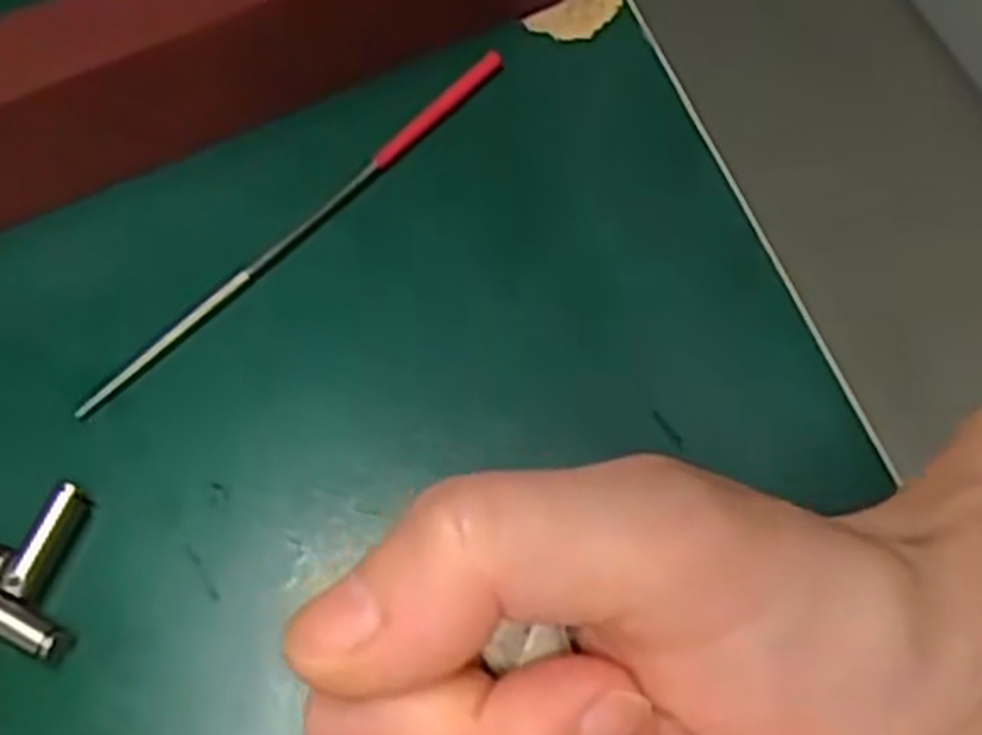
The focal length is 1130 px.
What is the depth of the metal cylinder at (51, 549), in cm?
23.5
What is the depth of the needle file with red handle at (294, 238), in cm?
27.7
